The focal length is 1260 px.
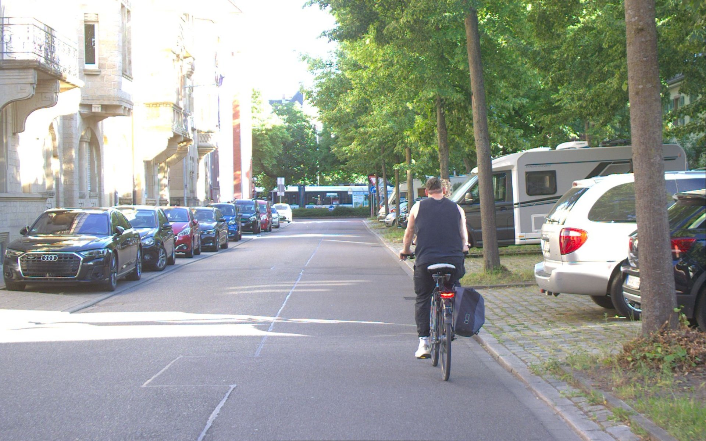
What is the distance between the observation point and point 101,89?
122 ft

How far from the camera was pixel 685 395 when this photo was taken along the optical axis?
29.1ft

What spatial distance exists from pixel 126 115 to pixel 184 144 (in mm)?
7565

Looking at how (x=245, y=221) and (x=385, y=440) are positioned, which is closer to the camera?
(x=385, y=440)

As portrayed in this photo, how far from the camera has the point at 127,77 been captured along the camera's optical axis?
37.2 m

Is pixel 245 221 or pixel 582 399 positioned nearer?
pixel 582 399

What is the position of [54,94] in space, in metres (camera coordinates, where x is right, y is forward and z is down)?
(-6.93, 29.46, -2.82)

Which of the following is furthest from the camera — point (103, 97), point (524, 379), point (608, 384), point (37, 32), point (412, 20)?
point (103, 97)

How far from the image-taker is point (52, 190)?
3187 centimetres

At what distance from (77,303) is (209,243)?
18.6m

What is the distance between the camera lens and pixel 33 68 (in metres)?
27.2

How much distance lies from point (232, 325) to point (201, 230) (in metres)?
20.8

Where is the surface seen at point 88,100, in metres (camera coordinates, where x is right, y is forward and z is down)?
(-6.63, 31.85, -2.91)

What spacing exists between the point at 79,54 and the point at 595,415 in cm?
2436

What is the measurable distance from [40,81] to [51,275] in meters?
6.85

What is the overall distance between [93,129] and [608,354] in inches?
1115

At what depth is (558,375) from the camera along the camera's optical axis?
34.6 ft

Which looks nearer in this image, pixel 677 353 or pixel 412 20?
pixel 677 353

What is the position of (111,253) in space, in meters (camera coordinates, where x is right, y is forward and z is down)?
(-4.15, 21.92, 0.65)

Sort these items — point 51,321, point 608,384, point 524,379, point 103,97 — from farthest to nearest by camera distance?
point 103,97 → point 51,321 → point 524,379 → point 608,384

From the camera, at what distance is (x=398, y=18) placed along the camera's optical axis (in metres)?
23.9

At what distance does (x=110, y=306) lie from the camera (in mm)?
19203

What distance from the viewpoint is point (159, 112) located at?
48479mm
